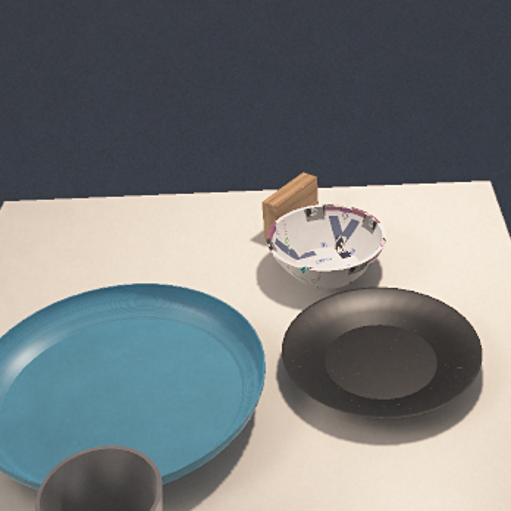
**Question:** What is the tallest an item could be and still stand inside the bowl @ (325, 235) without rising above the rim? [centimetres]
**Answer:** 3.8

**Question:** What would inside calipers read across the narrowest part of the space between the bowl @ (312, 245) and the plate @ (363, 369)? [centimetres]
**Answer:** 1.4

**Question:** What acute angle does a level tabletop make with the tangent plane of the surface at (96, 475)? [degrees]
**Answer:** 82

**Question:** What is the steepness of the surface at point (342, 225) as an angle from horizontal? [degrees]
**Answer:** 58

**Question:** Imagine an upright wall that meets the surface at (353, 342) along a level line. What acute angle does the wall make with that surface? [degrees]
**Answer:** 90

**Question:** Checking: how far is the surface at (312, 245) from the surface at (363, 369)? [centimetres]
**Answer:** 19.7

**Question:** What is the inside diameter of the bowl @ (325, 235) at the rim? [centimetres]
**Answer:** 11.4

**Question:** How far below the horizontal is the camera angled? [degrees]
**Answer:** 35

